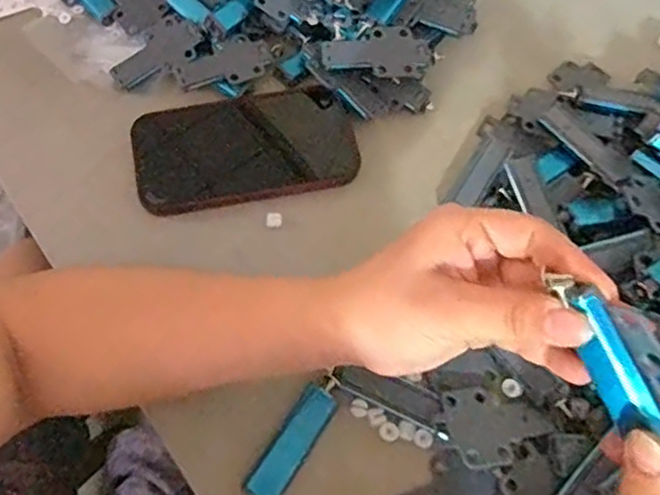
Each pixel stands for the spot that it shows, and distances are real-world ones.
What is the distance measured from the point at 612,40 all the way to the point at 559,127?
12.3 centimetres

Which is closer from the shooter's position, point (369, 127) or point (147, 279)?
point (147, 279)

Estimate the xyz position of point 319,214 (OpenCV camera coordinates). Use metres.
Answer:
(-0.011, -0.026, 0.459)

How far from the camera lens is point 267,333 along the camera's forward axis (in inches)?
13.00

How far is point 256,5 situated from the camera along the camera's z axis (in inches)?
18.49

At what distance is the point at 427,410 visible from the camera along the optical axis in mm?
418

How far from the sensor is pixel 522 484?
1.365ft

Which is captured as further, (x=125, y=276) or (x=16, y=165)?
(x=16, y=165)

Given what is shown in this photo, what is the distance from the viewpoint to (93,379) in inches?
13.80

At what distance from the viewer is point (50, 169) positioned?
17.34 inches

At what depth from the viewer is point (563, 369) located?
1.063ft

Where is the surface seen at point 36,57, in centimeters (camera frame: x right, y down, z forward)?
(-24.2, -15.5, 46.0)

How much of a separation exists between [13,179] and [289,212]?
213 mm

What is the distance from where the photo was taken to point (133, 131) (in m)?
0.449

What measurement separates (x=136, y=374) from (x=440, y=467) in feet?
0.626

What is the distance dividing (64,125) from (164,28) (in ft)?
0.372

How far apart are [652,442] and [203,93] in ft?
1.107

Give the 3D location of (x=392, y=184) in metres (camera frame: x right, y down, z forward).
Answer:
(0.042, -0.049, 0.472)

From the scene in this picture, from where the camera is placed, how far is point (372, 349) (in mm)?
320

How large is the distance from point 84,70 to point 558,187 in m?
0.364
